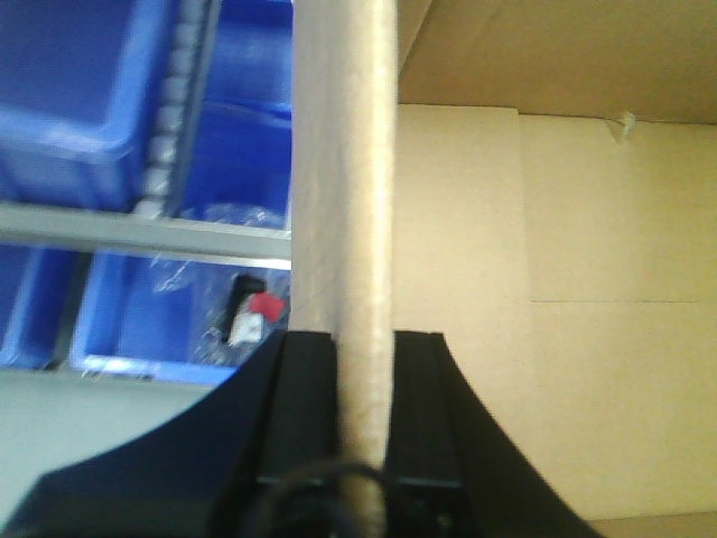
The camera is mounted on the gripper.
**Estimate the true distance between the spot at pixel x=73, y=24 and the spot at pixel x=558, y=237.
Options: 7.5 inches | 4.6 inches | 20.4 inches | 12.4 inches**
20.4 inches

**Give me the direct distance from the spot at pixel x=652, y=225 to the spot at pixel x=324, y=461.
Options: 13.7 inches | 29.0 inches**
13.7 inches

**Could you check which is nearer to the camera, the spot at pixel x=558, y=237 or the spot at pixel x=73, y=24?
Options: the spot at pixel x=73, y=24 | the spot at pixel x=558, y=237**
the spot at pixel x=558, y=237

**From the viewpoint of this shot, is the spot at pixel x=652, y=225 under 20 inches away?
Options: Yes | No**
Yes

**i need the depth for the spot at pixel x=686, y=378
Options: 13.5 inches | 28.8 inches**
13.5 inches

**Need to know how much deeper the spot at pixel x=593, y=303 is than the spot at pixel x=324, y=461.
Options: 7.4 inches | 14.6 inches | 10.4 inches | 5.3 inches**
10.4 inches

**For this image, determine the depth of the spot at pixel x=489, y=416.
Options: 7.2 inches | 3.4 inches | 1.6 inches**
3.4 inches

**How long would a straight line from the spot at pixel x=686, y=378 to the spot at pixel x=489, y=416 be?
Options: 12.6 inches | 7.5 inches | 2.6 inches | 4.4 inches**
12.6 inches

